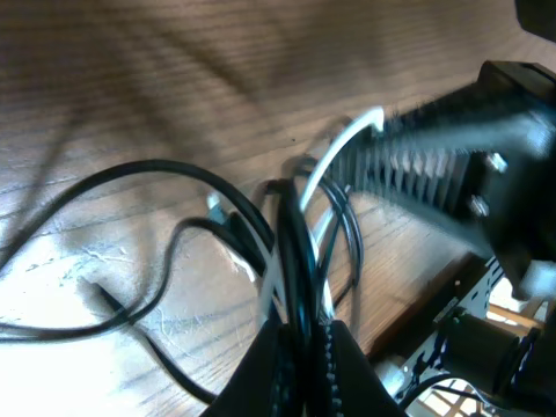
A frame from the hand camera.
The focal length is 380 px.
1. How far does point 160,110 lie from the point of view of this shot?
16.6 centimetres
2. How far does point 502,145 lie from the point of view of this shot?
13.2 centimetres
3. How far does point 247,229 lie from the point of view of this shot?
20.5 centimetres
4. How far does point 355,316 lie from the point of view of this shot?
30.7 centimetres
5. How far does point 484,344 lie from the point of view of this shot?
33.1 centimetres
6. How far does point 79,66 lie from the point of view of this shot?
14.3 centimetres
